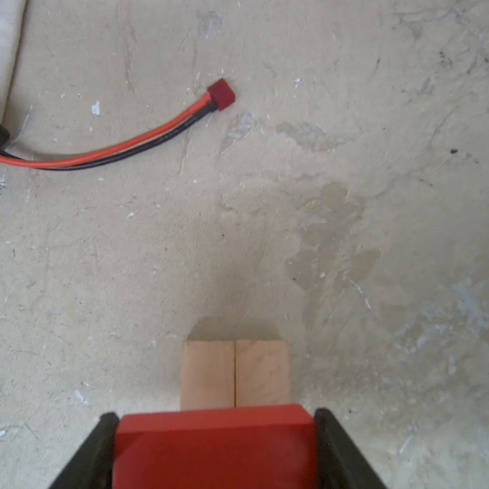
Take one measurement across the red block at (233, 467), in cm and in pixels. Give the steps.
True span: about 5.8 cm
Endpoints: (114, 467), (316, 467)
Apparent span = 316 - 114 = 202 px
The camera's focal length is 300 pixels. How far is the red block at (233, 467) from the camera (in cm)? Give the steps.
Distance = focal length * true span / apparent span = 300 * 5.8 / 202 = 8.6 cm
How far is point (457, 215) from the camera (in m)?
0.160
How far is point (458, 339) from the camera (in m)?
0.150
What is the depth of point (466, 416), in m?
0.144
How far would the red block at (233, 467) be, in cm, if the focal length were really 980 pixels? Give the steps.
Distance = focal length * true span / apparent span = 980 * 5.8 / 202 = 28.1 cm
